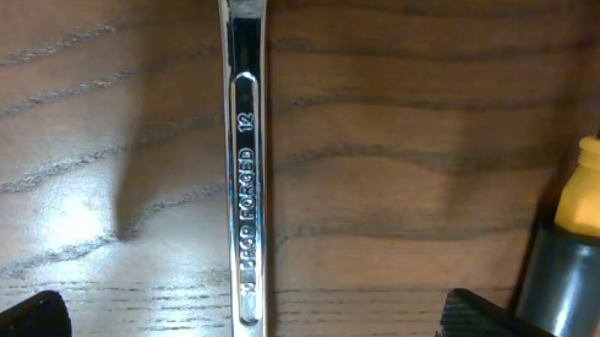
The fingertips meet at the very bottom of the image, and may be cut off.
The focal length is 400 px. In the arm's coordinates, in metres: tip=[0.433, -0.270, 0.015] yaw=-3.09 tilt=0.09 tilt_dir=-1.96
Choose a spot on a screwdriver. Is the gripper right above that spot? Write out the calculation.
Screwdriver: pixel (578, 242)
Spot straight below the gripper: (244, 280)
Error right in the image ≈ 0.084 m
Error up in the image ≈ 0.016 m
Image right, in the arm's axes = (cos(yaw), sin(yaw)) = (cos(-3.09), sin(-3.09)) = (-0.999, -0.052)
Image up, in the arm's axes = (-sin(yaw), cos(yaw)) = (0.052, -0.999)
Move = error right × image right + error up × image up = 0.084 × (-0.999, -0.052) + 0.016 × (0.052, -0.999) = (-0.083, -0.020) m
Goal = tip + move = (0.433, -0.270) + (-0.083, -0.020) = (0.350, -0.290) m
Distance to move = √((-0.083)² + (-0.020)²) = 0.085 m
Lined up (within 0.02 m)? 0.085 ≥ 0.02, so no
